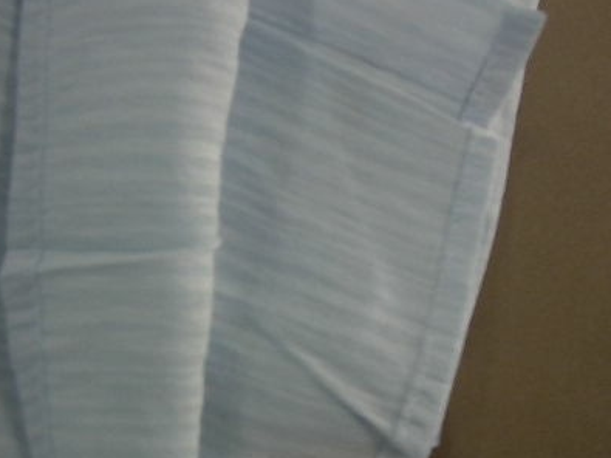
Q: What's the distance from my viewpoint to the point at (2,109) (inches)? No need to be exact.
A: 6 in.
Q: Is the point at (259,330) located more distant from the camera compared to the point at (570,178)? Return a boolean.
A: False
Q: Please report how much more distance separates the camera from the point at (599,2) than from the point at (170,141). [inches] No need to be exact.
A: 2 in.
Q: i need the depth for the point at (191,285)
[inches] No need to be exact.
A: 6 in.
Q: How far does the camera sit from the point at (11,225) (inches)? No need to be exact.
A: 6 in.
